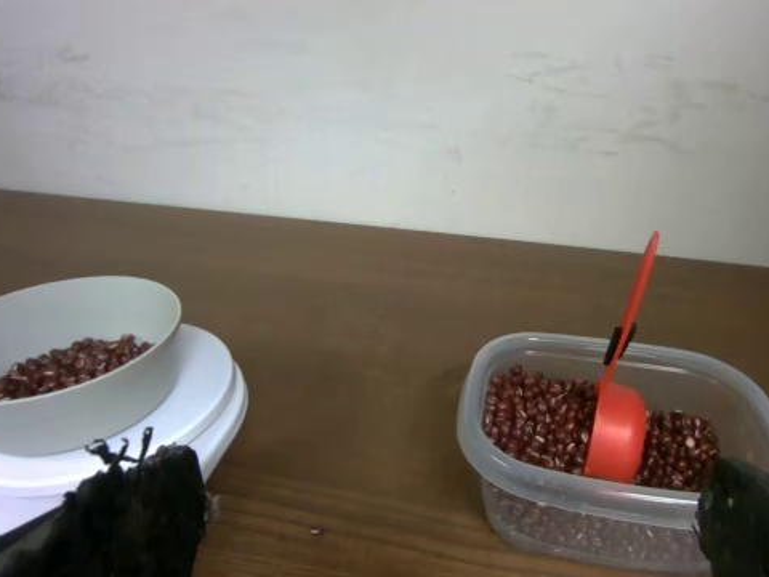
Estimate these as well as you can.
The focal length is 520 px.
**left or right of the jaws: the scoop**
right

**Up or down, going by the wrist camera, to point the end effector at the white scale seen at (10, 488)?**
down

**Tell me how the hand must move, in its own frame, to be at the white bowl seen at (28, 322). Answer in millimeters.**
261 mm to the left / 76 mm down / 198 mm forward

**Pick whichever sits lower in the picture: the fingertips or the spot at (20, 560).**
the spot at (20, 560)

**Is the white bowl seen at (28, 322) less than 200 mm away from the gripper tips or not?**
no

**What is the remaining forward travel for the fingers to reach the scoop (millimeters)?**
approx. 130 mm

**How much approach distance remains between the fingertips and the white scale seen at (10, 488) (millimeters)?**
approx. 116 mm

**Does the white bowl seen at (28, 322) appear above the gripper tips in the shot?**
yes

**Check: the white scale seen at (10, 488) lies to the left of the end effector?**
yes

